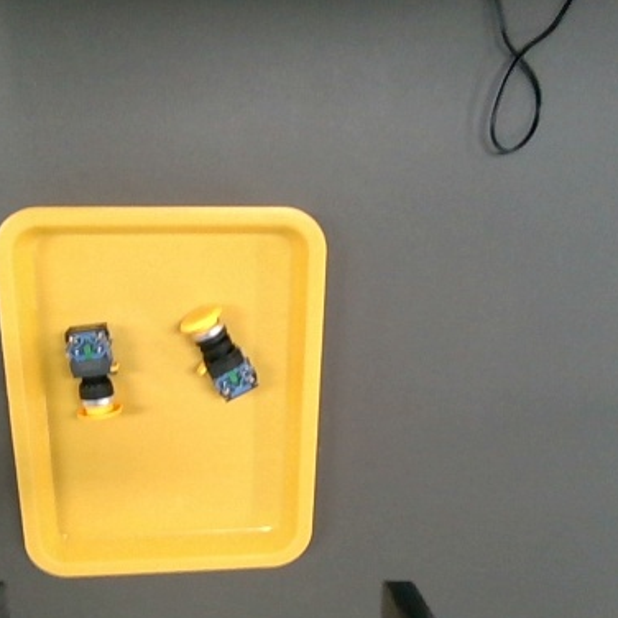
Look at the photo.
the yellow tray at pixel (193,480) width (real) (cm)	26.4
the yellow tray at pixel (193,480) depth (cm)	60.2
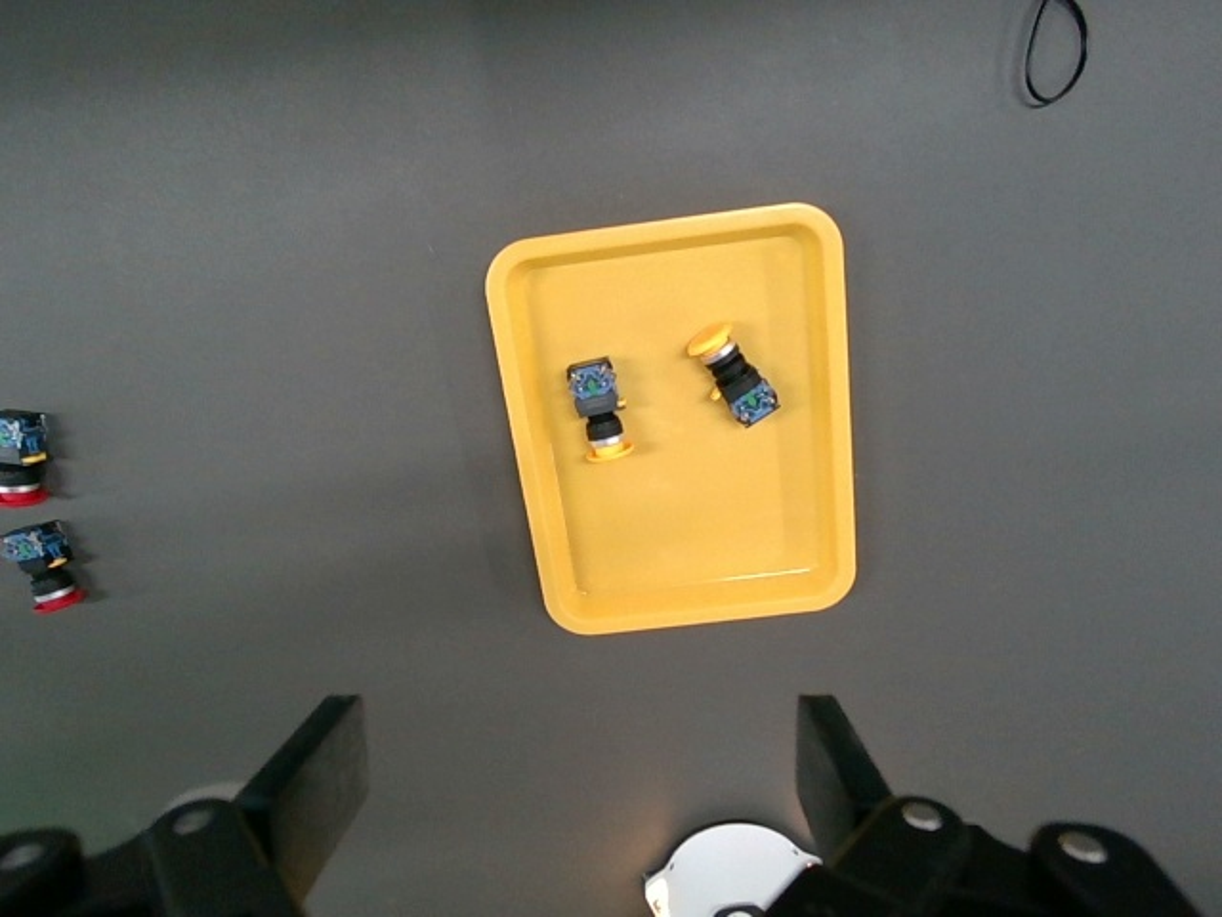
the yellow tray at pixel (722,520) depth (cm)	63.5
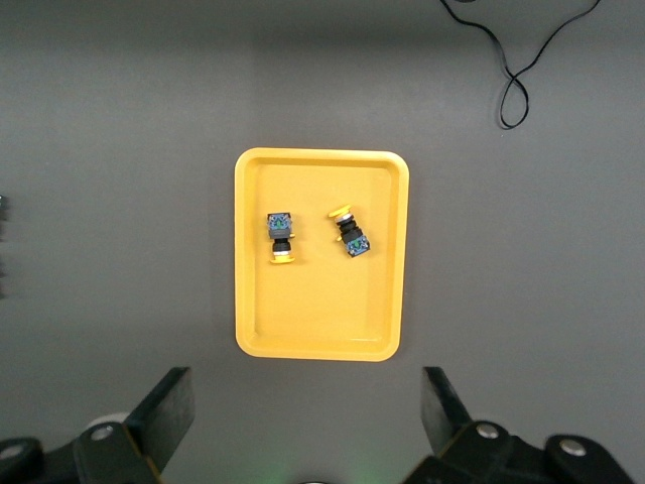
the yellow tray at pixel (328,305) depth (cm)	64.8
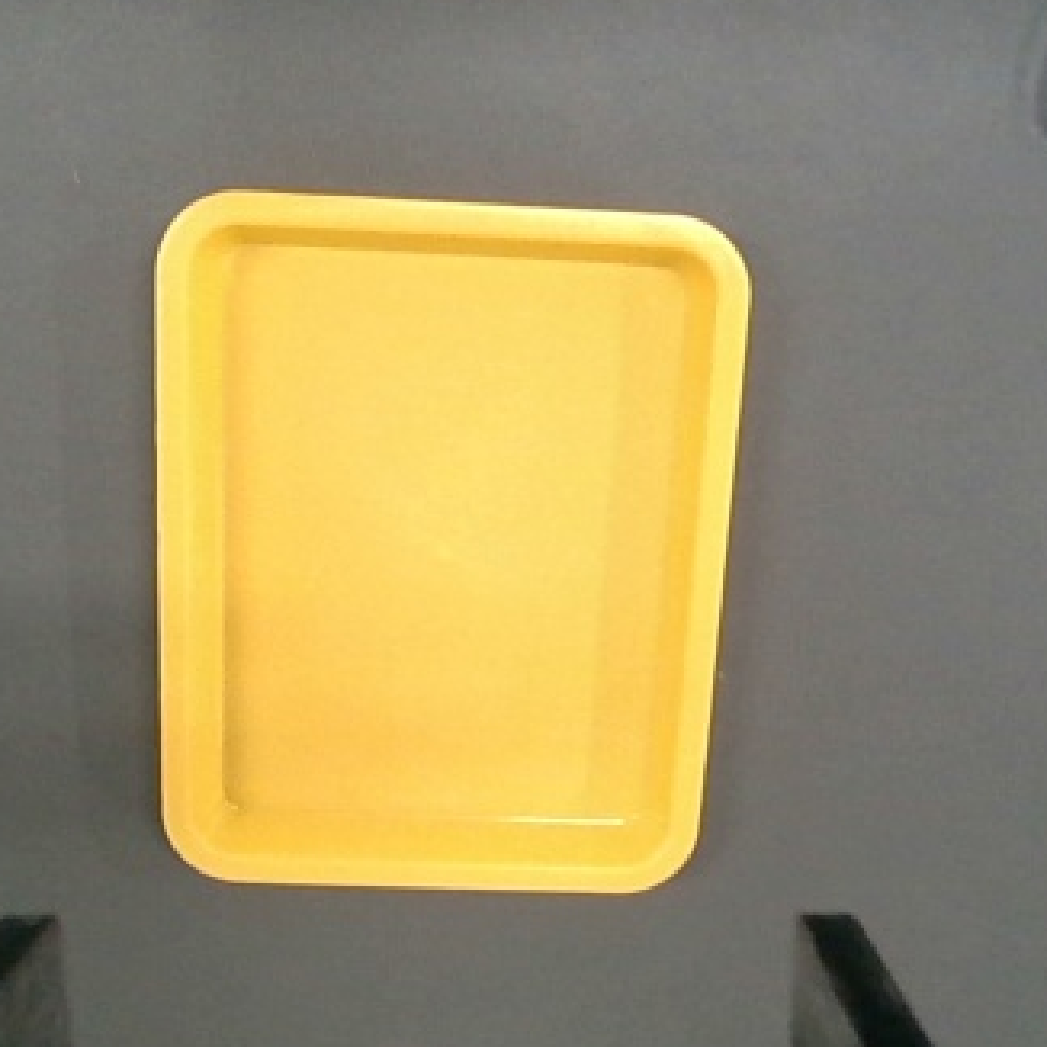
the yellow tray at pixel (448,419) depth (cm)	59.3
